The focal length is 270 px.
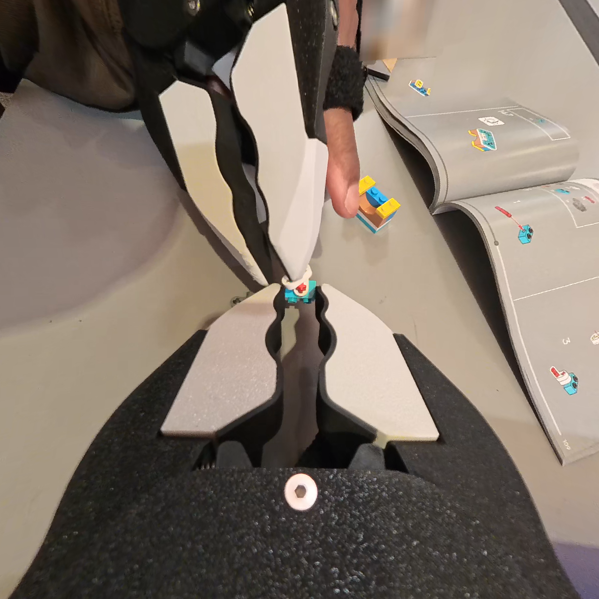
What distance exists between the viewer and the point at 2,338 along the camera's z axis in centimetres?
14.6

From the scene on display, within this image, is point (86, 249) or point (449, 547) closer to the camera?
point (449, 547)

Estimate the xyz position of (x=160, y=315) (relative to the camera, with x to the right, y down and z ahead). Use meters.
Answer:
(-0.082, 0.010, 0.159)

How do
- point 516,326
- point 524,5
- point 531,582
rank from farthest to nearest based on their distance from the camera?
point 524,5 → point 516,326 → point 531,582

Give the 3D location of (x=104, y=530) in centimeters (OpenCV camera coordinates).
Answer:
(-3.2, 3.8, 4.4)

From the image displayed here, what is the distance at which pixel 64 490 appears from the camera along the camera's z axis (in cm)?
12.5

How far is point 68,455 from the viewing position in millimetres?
130

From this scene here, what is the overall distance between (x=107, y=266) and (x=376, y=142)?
0.741 feet

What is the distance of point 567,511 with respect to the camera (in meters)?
0.142

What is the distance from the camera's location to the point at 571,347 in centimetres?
17.0

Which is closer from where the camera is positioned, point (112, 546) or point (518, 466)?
point (112, 546)

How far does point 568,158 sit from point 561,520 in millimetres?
251

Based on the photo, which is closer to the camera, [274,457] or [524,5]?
[274,457]

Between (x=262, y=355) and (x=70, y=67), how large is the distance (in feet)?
0.831

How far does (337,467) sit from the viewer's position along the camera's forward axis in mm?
140

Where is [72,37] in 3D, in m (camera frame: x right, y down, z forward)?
(-0.148, -0.171, 0.181)

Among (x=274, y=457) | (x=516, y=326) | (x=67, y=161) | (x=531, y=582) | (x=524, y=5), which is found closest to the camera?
(x=531, y=582)

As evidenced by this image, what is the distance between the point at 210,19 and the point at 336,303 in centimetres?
11.6

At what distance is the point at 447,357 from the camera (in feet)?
0.552

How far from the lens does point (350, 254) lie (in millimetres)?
189

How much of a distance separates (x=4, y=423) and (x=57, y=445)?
0.028m

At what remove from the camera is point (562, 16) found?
0.347 meters

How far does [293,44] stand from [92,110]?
0.207 m
